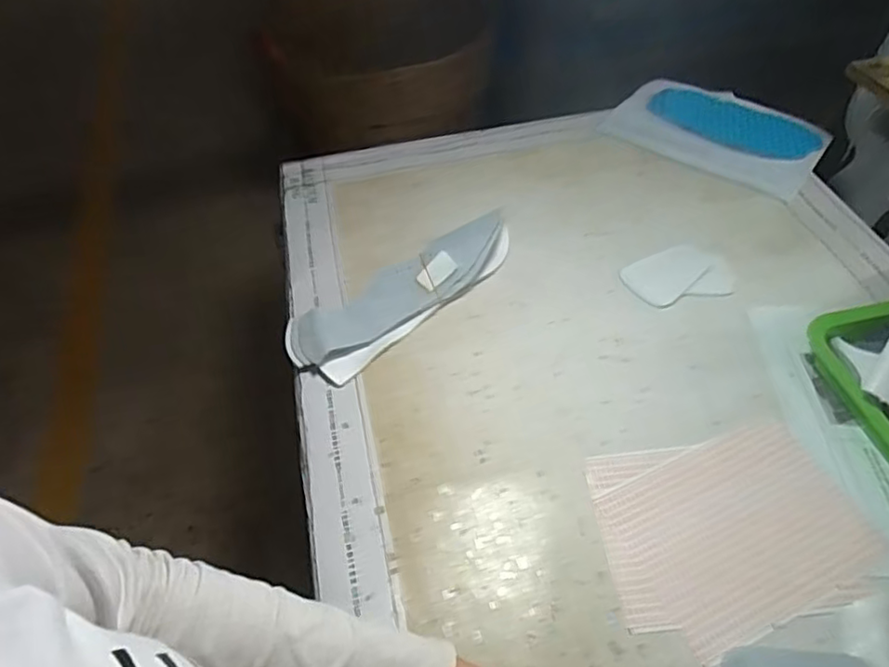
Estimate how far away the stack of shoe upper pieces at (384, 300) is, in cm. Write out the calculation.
Opposite edges: (292, 364), (506, 246)
Physical size ≈ 28.5 cm
Apparent size = √((506 − 292)² + (364 − 246)²) = 244 px
Focal length ≈ 610 px
Depth = focal length × physical size / apparent size = 610 × 28.5 / 244 = 71.2 cm
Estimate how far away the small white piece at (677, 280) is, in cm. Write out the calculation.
Opposite edges: (625, 286), (728, 265)
Physical size ≈ 12.4 cm
Apparent size = √((728 − 625)² + (286 − 265)²) = 105 px
Depth = focal length × physical size / apparent size = 610 × 12.4 / 105 = 72.0 cm
